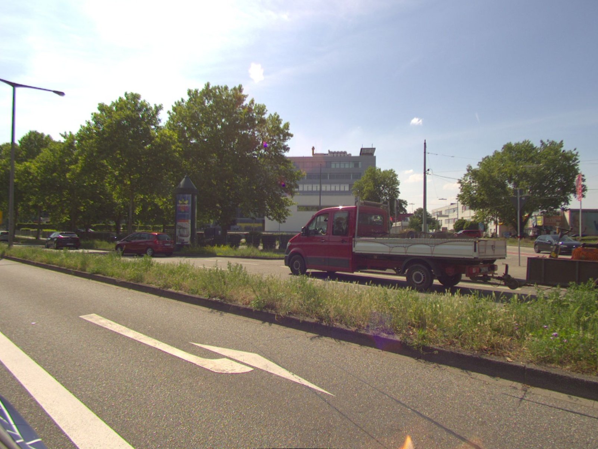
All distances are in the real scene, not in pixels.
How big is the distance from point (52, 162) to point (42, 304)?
38.1 meters

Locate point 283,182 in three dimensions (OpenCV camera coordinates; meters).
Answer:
(-1.52, -4.12, 37.96)

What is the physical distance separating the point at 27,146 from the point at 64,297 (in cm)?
5410

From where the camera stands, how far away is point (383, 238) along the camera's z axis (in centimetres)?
1064

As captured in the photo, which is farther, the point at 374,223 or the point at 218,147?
the point at 218,147

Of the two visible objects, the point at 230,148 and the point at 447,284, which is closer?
the point at 447,284

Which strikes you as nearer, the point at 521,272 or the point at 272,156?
the point at 521,272

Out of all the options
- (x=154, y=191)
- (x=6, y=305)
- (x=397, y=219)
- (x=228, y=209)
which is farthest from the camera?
(x=228, y=209)

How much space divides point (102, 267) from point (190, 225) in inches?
613

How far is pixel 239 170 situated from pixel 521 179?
66239 mm

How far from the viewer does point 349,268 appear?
11.1m

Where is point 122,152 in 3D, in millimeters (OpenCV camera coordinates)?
(-13842, -5506, 29272)

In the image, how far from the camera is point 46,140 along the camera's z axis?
5104 cm

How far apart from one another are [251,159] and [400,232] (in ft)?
93.4

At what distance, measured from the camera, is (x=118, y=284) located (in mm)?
9369

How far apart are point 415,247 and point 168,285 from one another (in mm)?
6053

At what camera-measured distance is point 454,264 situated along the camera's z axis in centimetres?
1025

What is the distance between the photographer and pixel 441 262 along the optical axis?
31.1ft

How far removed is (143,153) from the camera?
28822 mm

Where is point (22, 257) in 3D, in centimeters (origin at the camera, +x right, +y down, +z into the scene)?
(-1228, 142, 1660)

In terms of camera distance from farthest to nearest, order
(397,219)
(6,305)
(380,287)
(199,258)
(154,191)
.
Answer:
(154,191) → (199,258) → (397,219) → (380,287) → (6,305)

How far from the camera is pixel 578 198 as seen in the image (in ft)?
212

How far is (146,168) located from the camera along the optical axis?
30.4 metres
